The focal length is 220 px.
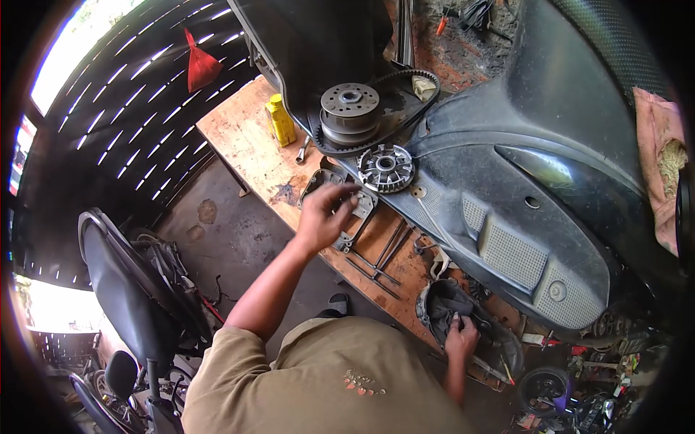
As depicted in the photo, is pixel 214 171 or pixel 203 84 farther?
pixel 214 171

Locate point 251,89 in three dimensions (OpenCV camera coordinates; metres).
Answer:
(-0.443, -0.558, 0.777)

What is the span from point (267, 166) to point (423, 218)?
539 millimetres

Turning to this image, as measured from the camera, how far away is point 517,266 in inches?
9.08

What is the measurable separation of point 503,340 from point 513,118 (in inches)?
26.93

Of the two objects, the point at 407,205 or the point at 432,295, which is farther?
the point at 432,295

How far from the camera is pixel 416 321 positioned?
586 mm

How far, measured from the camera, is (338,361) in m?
0.252

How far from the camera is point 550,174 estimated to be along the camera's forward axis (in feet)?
0.538

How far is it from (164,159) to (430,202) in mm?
1633

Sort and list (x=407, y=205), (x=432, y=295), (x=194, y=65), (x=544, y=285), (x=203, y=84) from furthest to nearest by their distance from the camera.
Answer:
(x=203, y=84) > (x=194, y=65) > (x=432, y=295) > (x=407, y=205) > (x=544, y=285)

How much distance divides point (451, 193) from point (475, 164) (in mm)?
76

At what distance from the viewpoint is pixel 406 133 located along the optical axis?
1.463 feet

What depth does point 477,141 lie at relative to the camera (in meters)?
0.251

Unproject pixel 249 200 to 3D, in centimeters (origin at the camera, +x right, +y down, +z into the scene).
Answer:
(-69.5, -12.3, 137.8)

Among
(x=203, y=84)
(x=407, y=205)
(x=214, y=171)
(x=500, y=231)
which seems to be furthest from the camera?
(x=214, y=171)

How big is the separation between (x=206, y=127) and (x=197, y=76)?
17.63 inches

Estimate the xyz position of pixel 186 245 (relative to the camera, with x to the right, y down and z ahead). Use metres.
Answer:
(-1.175, 0.189, 1.248)

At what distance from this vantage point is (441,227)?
0.323 metres

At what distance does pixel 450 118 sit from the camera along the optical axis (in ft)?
0.993

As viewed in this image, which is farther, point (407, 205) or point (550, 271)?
point (407, 205)

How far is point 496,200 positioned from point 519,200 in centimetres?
3.9

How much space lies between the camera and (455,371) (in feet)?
1.228
